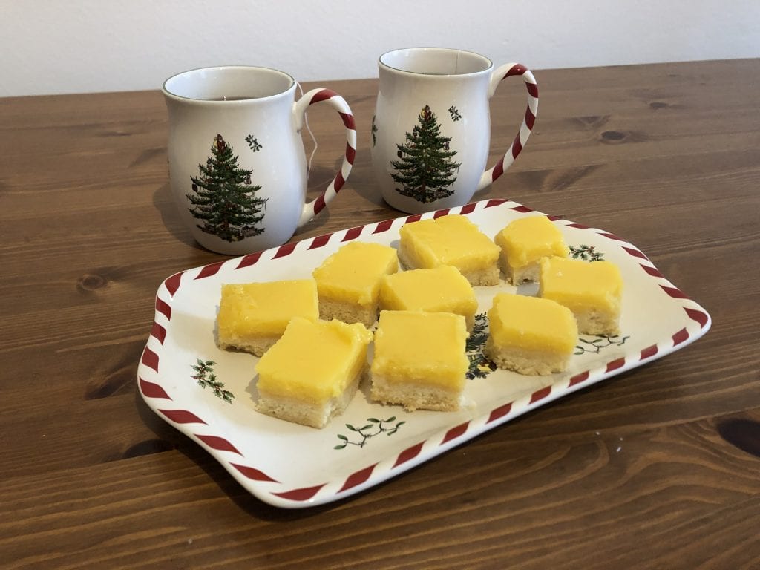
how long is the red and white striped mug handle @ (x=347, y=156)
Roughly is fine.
Maybe 77mm.
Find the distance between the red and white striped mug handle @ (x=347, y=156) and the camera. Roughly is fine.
It's about 552mm away.
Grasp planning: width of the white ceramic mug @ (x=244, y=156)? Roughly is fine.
Just about 111mm.
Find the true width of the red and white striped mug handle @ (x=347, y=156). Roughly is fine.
It's about 37mm across.
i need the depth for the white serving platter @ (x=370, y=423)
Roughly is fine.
426mm.
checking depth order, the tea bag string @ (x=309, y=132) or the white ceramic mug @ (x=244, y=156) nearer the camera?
The white ceramic mug is closer.
